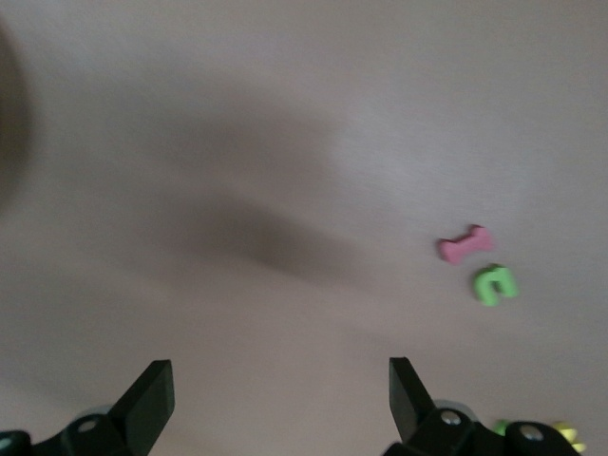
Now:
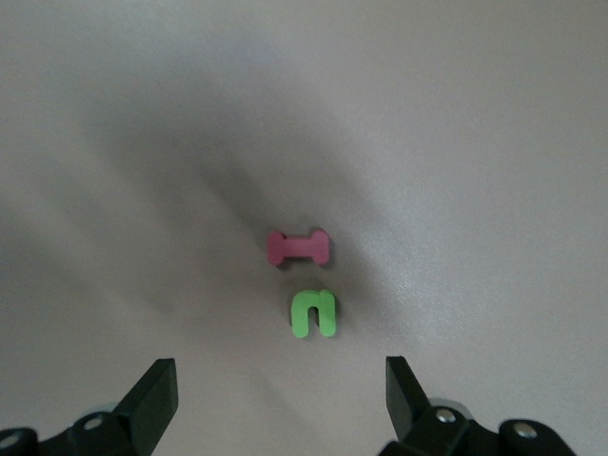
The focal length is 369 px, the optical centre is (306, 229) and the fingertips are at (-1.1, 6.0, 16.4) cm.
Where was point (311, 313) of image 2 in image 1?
[491, 285]
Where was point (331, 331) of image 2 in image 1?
[514, 292]
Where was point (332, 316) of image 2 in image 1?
[513, 283]
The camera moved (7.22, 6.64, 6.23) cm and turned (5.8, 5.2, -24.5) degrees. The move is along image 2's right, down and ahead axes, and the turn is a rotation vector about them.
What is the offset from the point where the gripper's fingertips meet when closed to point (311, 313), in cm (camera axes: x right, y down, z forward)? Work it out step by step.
Same point in image 1: (491, 285)
Lens distortion: small
With the camera's turn undone = (491, 285) rotated by (-5.8, -5.2, 24.5) degrees = (410, 385)
Disparity in x = 410 - 311 = 99 px
Pixels from centre = 410 - 306 = 104 px
Depth = (focal length · move right - pixels from centre · move ahead) / disparity = (369 · 7.22 - 104 · 6.23) / 99 = (2664.18 - 647.92) / 99 = 2016.26 / 99 = 20.4 cm
Right of the camera = (x - centre x) · depth / focal length = (311 - 306) · 20.4 / 369 = 0.3 cm
Down from the camera = (y - centre y) · depth / focal length = (313 - 229) · 20.4 / 369 = 4.6 cm
From the fingertips = (right, down, depth) - fingertips = (0.3, 4.6, 20.4) - (-1.1, 6.0, 16.4) = (1.4, -1.4, 4.0) cm
Would the fingertips close on that exact spot? no
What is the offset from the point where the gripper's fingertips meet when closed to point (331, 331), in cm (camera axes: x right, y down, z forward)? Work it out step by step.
Same point in image 1: (514, 292)
Lens distortion: small
With the camera's turn undone = (514, 292) rotated by (-5.8, -5.2, 24.5) degrees = (427, 401)
Disparity in x = 427 - 331 = 96 px
Pixels from centre = 427 - 306 = 121 px
Depth = (focal length · move right - pixels from centre · move ahead) / disparity = (369 · 7.22 - 121 · 6.23) / 96 = (2664.18 - 753.83) / 96 = 1910.35 / 96 = 19.9 cm
Right of the camera = (x - centre x) · depth / focal length = (331 - 306) · 19.9 / 369 = 1.3 cm
Down from the camera = (y - centre y) · depth / focal length = (331 - 229) · 19.9 / 369 = 5.5 cm
From the fingertips = (right, down, depth) - fingertips = (1.3, 5.5, 19.9) - (-1.1, 6.0, 16.4) = (2.4, -0.5, 3.5) cm
Would the fingertips close on that exact spot? no
